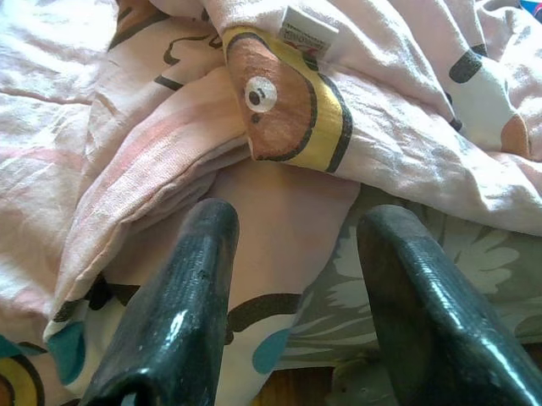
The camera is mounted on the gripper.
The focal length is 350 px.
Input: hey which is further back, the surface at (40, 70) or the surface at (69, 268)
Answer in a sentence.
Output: Comparing the surface at (40, 70) with the surface at (69, 268), the object at greater depth is the surface at (40, 70).
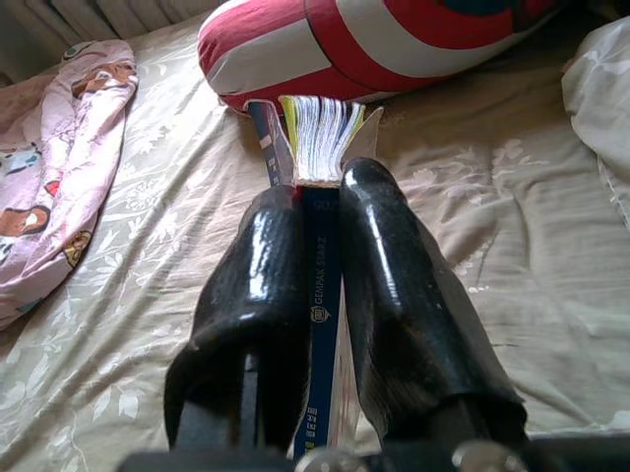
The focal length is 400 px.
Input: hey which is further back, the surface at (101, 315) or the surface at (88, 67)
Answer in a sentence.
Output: Comparing the surface at (101, 315) with the surface at (88, 67), the object at greater depth is the surface at (88, 67).
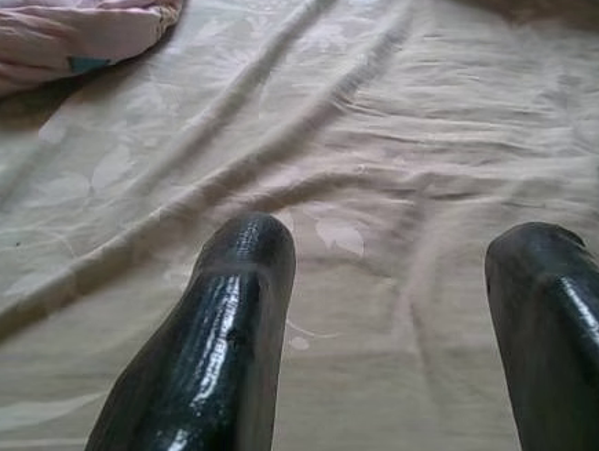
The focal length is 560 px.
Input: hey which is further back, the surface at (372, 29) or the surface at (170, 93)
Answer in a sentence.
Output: Comparing the surface at (372, 29) with the surface at (170, 93), the object at greater depth is the surface at (372, 29).
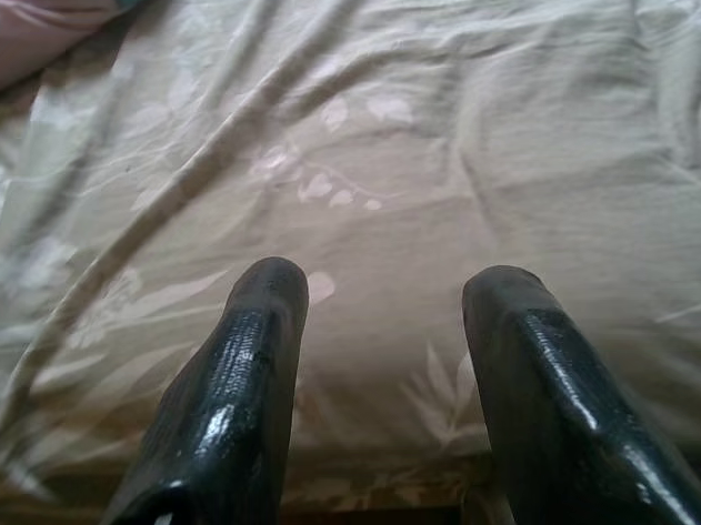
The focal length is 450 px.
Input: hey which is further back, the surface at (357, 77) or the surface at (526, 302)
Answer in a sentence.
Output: Comparing the surface at (357, 77) with the surface at (526, 302), the object at greater depth is the surface at (357, 77).
